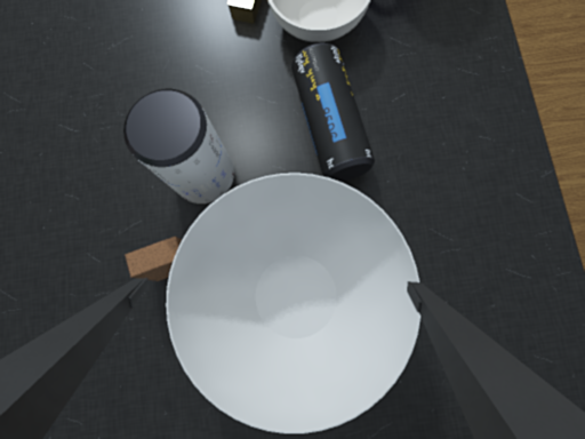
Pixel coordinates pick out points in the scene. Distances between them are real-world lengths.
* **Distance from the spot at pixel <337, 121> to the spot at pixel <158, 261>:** 20.8 centimetres
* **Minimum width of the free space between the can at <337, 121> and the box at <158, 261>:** 14.8 centimetres
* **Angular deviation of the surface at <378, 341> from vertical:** 32 degrees
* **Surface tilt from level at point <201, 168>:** 90 degrees
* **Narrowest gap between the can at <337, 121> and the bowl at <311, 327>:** 4.0 centimetres
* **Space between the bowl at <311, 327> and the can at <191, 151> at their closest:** 3.2 centimetres
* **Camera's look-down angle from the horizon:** 78 degrees
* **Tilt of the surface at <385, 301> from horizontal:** 57 degrees
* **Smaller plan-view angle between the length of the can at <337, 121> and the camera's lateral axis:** 75 degrees
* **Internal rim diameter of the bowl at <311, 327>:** 19.3 centimetres
